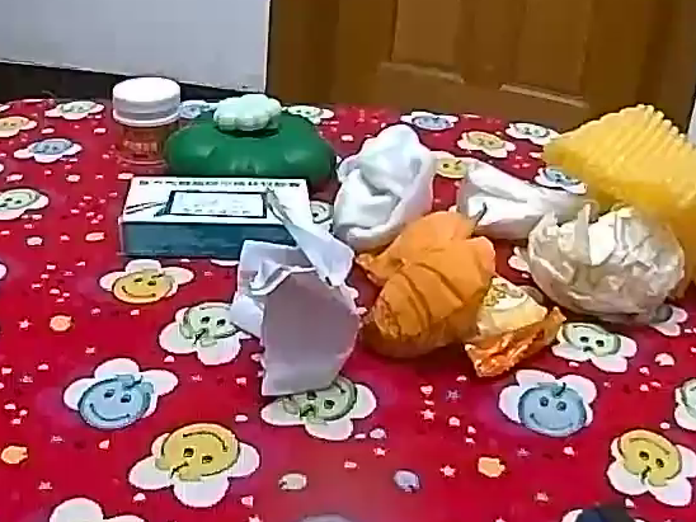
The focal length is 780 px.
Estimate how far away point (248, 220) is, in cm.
35.5
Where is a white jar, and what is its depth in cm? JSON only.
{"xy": [147, 117], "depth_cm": 43.8}
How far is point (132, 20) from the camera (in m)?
1.847
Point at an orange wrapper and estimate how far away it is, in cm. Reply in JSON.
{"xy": [427, 286], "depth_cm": 28.2}
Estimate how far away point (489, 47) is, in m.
1.792
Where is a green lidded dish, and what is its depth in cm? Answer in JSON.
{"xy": [252, 146], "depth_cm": 42.1}
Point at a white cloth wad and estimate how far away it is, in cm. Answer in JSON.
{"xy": [385, 187], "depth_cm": 34.9}
